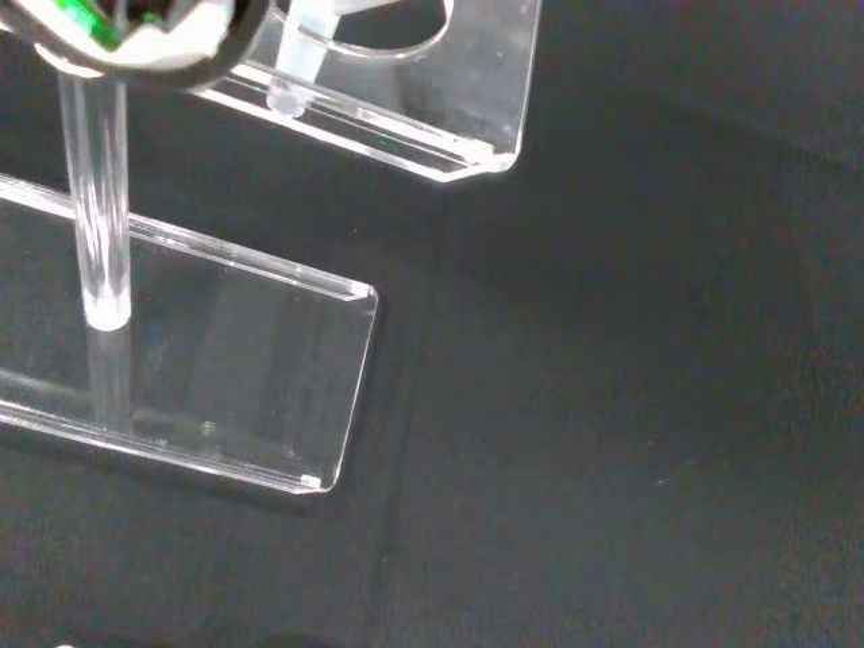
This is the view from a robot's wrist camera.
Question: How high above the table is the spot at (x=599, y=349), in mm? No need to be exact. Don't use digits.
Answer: Zero millimetres

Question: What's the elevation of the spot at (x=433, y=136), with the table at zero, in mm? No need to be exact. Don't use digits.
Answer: One hundred eighty-two millimetres

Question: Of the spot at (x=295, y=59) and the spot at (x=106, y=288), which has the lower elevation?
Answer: The spot at (x=106, y=288)

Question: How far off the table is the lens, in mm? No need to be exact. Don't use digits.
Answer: Three hundred three millimetres

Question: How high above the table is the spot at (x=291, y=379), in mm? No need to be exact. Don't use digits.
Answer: Zero millimetres

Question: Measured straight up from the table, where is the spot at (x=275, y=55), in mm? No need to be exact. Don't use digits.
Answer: One hundred eighty-two millimetres

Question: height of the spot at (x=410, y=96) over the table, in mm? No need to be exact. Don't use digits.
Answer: One hundred eighty-two millimetres

